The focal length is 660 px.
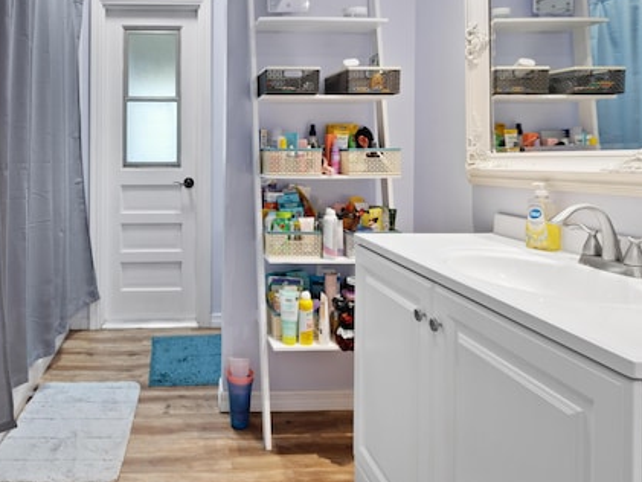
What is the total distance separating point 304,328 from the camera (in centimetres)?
253

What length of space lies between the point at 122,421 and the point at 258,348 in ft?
2.04

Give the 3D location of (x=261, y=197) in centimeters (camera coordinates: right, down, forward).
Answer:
(-24, -18, 265)

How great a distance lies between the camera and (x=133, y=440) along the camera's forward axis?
2567mm

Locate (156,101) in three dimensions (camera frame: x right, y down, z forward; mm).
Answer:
(-1071, -909, 4221)

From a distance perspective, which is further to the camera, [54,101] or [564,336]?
[54,101]

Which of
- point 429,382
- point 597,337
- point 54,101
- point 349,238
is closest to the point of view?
point 597,337

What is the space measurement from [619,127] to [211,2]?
3.18 meters

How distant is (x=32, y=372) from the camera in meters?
3.11

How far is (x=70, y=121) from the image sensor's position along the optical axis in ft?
11.8

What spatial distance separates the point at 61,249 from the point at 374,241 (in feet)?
6.87

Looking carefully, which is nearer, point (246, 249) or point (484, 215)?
point (484, 215)

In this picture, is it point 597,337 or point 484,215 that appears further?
point 484,215

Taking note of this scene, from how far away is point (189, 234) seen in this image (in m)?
4.29

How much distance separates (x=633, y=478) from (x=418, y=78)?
2193mm

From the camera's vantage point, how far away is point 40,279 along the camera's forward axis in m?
2.99

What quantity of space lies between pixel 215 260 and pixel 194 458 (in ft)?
6.48

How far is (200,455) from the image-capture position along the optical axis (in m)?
2.45

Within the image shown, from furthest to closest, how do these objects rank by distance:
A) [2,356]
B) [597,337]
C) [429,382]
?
[2,356] → [429,382] → [597,337]

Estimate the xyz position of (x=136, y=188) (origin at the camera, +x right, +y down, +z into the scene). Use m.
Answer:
(-1.20, -0.34, 4.24)

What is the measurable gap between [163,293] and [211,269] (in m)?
0.37

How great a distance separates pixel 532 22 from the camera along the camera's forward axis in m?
1.89

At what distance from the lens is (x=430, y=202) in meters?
2.66
